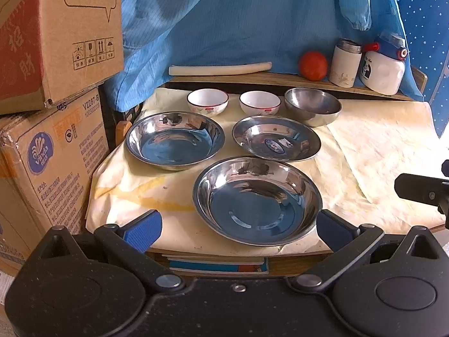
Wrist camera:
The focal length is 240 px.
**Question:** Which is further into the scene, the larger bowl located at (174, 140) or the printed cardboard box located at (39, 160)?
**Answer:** larger bowl

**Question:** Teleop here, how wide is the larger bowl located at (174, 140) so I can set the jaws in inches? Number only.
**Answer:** 6.6

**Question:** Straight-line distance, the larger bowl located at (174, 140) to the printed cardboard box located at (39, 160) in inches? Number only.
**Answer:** 10.0

